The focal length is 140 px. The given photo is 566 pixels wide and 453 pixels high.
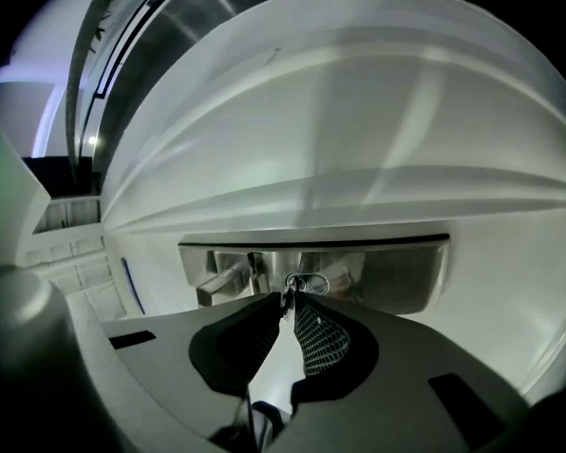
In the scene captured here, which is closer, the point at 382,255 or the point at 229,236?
the point at 382,255

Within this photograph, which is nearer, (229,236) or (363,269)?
(363,269)

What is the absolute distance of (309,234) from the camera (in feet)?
0.405

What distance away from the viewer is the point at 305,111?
2.71 inches

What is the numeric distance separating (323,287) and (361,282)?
32mm

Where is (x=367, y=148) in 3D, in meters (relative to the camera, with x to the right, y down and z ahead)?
(0.047, -0.044, 0.068)

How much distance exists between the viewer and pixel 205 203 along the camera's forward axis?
0.380 ft

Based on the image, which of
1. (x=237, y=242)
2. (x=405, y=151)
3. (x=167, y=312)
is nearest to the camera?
(x=405, y=151)

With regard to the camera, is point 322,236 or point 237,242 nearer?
point 322,236

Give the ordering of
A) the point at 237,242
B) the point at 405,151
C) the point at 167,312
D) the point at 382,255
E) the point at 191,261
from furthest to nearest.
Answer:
the point at 167,312 → the point at 191,261 → the point at 237,242 → the point at 382,255 → the point at 405,151

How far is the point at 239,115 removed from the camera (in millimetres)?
78

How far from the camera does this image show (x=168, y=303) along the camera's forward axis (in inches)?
10.46

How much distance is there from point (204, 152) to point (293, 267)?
0.120 meters

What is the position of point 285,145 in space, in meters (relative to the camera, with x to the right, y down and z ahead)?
(0.002, -0.049, 0.080)

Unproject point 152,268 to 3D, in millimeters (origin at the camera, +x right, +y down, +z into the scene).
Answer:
(-312, 102, 265)

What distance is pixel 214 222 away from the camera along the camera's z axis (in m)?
0.121

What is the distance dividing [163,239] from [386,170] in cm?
31.8

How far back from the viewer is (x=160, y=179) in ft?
0.411

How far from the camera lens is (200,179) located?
4.20 inches

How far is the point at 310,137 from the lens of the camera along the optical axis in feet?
0.245

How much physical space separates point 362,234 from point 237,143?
11.4 cm

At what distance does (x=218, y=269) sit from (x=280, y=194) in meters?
0.121

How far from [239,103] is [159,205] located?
0.506ft
